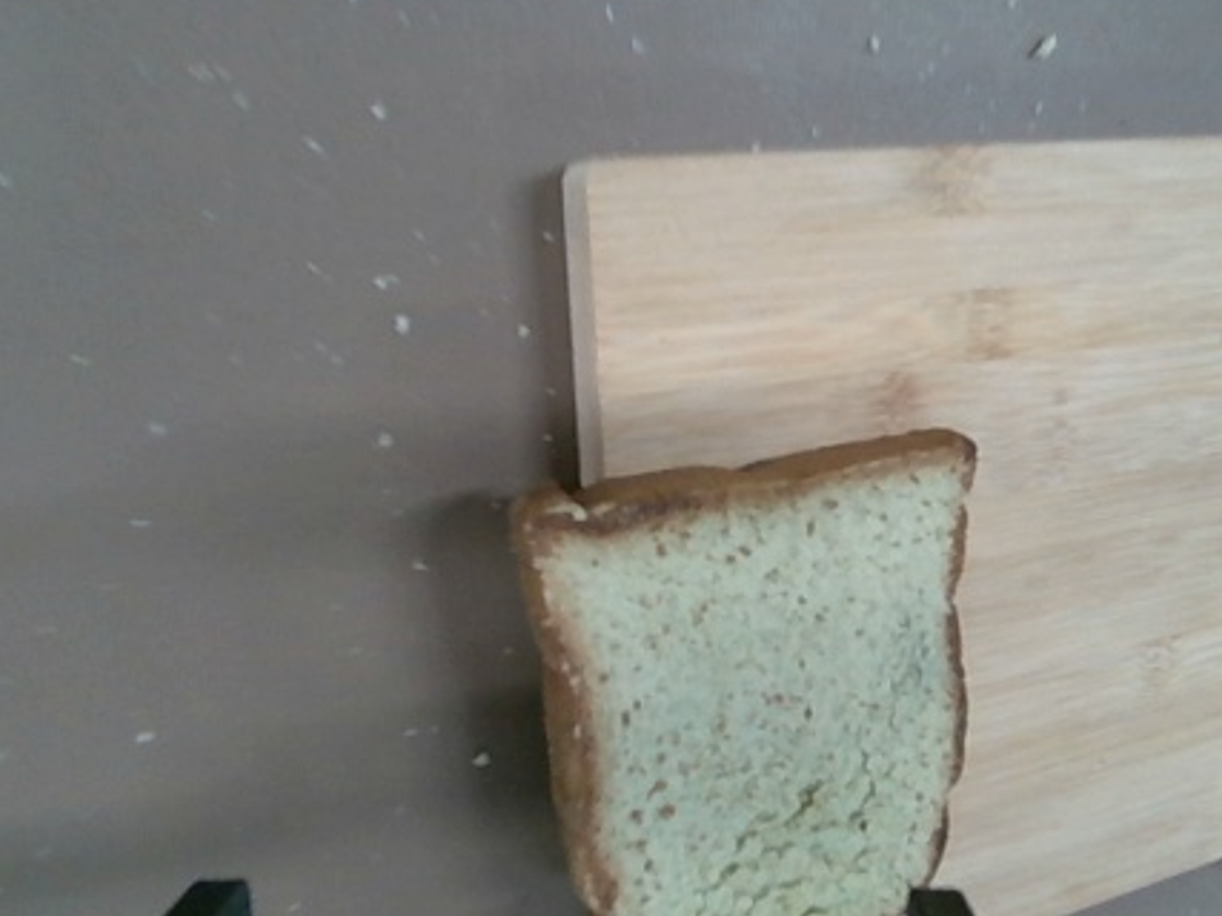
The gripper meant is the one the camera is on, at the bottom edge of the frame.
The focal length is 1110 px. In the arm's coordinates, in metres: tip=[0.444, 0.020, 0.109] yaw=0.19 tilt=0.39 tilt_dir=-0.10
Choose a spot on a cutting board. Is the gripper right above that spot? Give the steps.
Cutting board: at (1040, 299)
Spot straight below the gripper: (435, 660)
Error right in the image ≈ 0.161 m
Error up in the image ≈ 0.082 m
Image right, in the arm's axes = (cos(yaw), sin(yaw)) = (cos(0.19), sin(0.19)) = (0.982, 0.189)
Image up, in the arm's axes = (-sin(yaw), cos(yaw)) = (-0.189, 0.982)
Move = error right * image right + error up * image up = 0.161 * (0.982, 0.189) + 0.082 * (-0.189, 0.982) = (0.143, 0.111) m
New position = tip + move = (0.444, 0.020) + (0.143, 0.111) = (0.587, 0.131) m
Distance to move = sqrt(0.143^2 + 0.111^2) = 0.181 m
Lined up (within 0.02 m)? 0.181 >= 0.02, so no
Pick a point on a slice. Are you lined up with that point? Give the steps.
Slice: at (748, 634)
Spot straight below the gripper: (435, 660)
Error right in the image ≈ 0.069 m
Error up in the image ≈ 0.007 m
Image right, in the arm's axes = (cos(yaw), sin(yaw)) = (cos(0.19), sin(0.19)) = (0.982, 0.189)
Image up, in the arm's axes = (-sin(yaw), cos(yaw)) = (-0.189, 0.982)
Move = error right * image right + error up * image up = 0.069 * (0.982, 0.189) + 0.007 * (-0.189, 0.982) = (0.066, 0.020) m
New position = tip + move = (0.444, 0.020) + (0.066, 0.020) = (0.510, 0.040) m
Distance to move = sqrt(0.066^2 + 0.020^2) = 0.069 m
Lined up (within 0.02 m)? 0.069 >= 0.02, so no
